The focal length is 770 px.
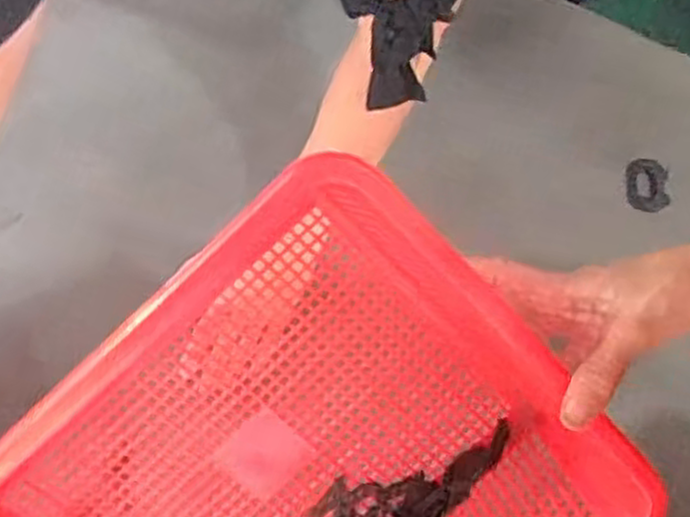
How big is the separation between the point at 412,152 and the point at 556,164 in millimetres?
149

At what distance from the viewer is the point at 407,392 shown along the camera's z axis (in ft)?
1.59

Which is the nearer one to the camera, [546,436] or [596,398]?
[596,398]

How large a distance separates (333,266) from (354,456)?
0.420 feet

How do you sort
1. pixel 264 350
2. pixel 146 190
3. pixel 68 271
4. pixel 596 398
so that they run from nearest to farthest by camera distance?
pixel 596 398
pixel 264 350
pixel 68 271
pixel 146 190

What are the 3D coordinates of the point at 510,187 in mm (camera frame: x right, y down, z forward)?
(167, -72, 764)

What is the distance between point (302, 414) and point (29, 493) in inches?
6.65

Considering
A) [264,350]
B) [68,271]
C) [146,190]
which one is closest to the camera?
[264,350]

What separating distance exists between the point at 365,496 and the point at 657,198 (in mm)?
467

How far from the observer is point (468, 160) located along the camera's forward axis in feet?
2.47

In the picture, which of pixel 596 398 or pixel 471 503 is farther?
pixel 471 503

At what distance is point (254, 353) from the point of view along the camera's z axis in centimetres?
46.5

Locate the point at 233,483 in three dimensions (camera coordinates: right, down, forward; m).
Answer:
(-0.071, 0.143, 0.491)

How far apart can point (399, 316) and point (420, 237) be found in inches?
5.30

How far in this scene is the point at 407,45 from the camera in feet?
1.89

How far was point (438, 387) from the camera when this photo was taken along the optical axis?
48.5 cm

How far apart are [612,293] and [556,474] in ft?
0.46

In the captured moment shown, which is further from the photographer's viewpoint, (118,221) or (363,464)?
(118,221)

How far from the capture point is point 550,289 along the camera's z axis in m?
0.41

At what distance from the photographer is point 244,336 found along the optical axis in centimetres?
46.1

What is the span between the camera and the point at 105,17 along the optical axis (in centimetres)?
83.2

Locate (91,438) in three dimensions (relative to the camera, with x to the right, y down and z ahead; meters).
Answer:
(-0.151, 0.108, 0.467)

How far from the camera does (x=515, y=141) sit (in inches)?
29.86
